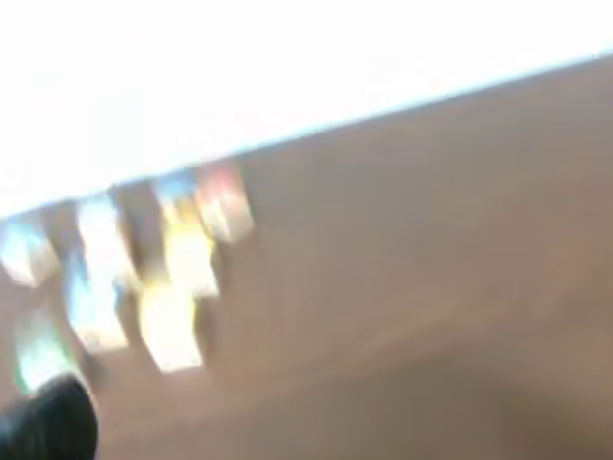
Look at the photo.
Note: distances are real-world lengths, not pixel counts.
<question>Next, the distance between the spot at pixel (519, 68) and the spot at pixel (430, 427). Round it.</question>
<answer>~49 cm</answer>
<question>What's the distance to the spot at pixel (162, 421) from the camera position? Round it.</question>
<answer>~35 cm</answer>
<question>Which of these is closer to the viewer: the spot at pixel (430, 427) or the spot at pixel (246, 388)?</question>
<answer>the spot at pixel (430, 427)</answer>
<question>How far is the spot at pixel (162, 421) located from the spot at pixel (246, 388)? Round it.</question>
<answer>~5 cm</answer>
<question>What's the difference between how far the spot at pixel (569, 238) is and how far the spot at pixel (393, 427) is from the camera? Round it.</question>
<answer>~10 cm</answer>
